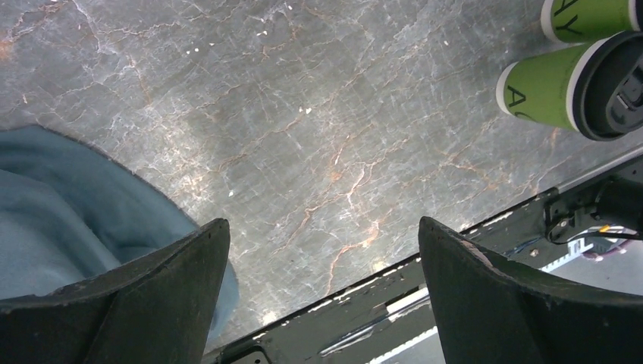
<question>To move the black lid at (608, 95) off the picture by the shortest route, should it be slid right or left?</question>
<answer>Right</answer>
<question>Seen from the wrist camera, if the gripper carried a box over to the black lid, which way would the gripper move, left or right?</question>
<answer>Right</answer>
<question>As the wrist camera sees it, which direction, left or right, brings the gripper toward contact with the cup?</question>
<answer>Right</answer>
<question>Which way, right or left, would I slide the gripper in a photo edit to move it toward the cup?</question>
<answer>Right</answer>
